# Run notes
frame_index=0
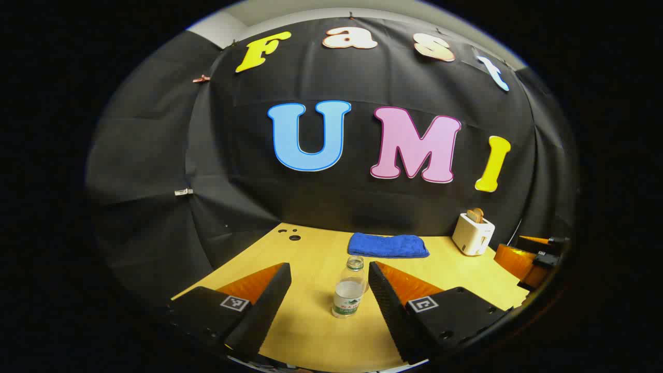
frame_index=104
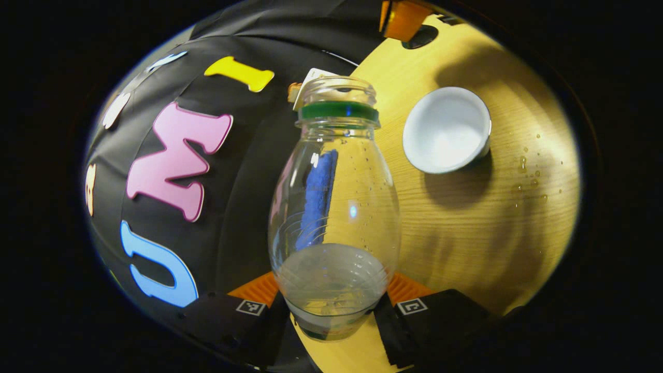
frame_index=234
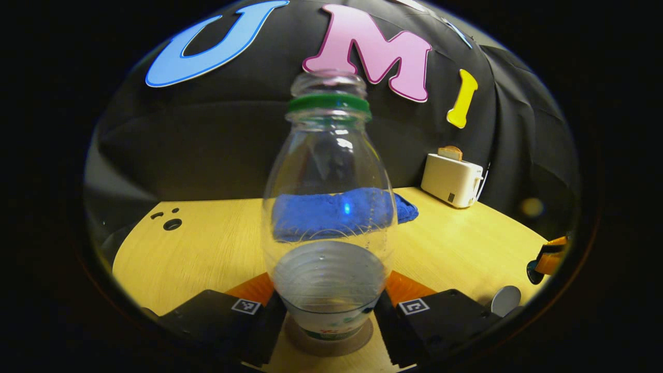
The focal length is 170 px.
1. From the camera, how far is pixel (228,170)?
It's roughly 335 mm from the lens.
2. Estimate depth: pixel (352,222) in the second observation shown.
64 mm.
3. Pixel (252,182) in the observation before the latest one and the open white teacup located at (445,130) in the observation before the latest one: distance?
484 mm
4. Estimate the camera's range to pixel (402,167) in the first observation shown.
The camera is 606 mm from pixel (402,167) in the first observation shown.
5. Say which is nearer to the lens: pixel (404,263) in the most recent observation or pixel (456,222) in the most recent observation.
Pretty sure it's pixel (404,263) in the most recent observation.
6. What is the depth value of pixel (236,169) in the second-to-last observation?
Maybe 435 mm.
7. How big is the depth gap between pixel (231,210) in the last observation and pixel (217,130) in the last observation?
The gap is 60 mm.
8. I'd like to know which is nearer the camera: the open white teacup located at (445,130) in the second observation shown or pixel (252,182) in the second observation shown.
The open white teacup located at (445,130) in the second observation shown is in front.
